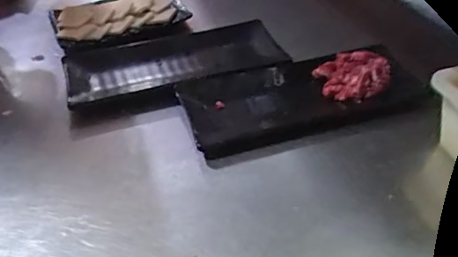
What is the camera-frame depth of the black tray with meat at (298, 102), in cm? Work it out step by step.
Edges: (195, 141), (425, 83)
Actual size across the view ≈ 29.3 cm
Apparent size = √((425 - 195)² + (141 - 83)²) = 237 px
Focal length ≈ 490 px
Depth = focal length · actual size / apparent size = 490 · 29.3 / 237 = 60.6 cm
